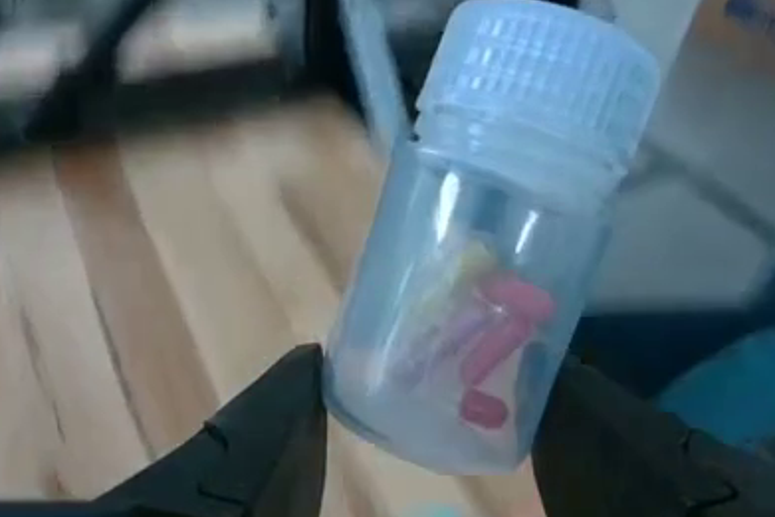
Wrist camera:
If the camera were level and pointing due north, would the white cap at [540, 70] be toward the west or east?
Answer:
east
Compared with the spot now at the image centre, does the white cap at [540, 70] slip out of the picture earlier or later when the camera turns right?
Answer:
later
